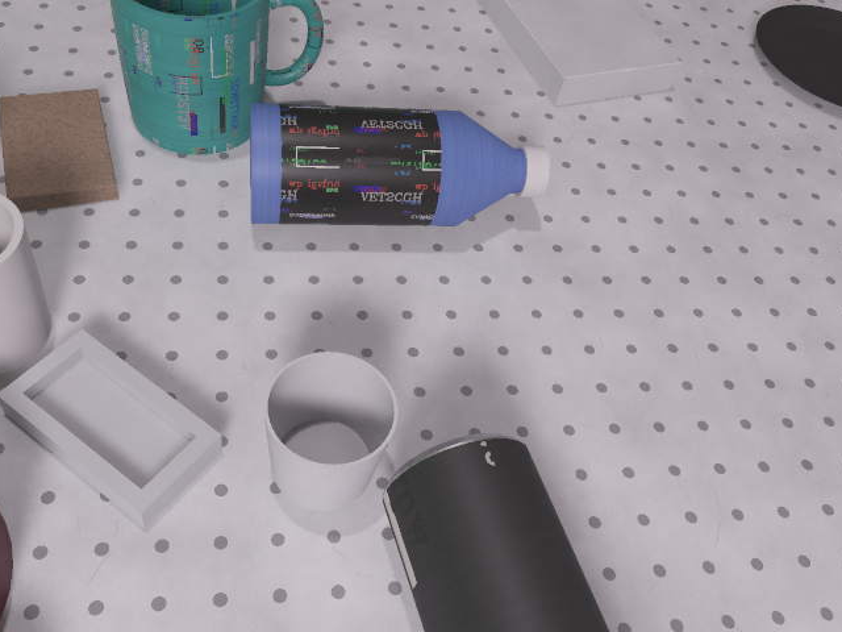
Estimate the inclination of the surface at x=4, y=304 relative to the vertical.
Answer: 0°
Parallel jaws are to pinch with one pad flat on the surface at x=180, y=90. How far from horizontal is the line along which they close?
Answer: 2°
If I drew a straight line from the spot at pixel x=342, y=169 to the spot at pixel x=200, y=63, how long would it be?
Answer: 9.9 cm
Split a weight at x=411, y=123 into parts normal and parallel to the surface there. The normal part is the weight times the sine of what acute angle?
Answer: 90°
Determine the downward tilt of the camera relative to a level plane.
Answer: 51°
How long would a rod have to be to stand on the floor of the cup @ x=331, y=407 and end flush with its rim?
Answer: 4.9 cm
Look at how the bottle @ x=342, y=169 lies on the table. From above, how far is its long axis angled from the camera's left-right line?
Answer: 8°
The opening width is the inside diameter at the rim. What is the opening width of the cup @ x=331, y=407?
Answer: 5.3 cm
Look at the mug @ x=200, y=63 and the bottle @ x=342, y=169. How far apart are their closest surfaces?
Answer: 1.7 cm
